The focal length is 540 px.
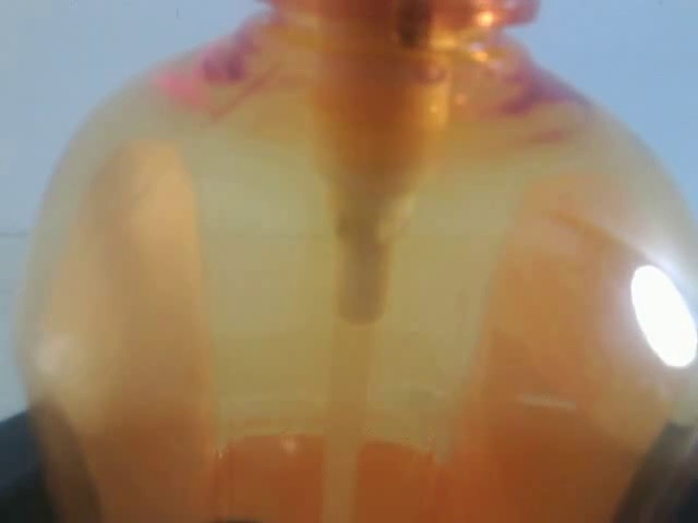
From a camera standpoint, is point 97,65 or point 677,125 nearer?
point 97,65

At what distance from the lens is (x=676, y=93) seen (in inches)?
18.01

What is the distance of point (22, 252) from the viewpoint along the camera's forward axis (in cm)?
40.9

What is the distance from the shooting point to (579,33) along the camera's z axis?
1.358 ft

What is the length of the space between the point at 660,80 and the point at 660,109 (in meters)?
0.027

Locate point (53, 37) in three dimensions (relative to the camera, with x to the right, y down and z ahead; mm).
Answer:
(-188, -128, 349)

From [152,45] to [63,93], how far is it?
69 mm

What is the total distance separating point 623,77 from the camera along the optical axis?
441 mm

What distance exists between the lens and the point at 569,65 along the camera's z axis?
1.398ft

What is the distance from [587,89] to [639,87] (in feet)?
0.159

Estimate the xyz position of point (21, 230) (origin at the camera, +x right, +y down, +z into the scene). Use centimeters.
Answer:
(-24.5, -0.5, 40.8)

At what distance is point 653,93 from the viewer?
0.454m

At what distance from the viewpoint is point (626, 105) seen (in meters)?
0.454

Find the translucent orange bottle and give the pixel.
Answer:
(360, 272)

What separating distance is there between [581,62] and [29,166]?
1.384ft

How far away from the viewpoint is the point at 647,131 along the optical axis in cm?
47.0
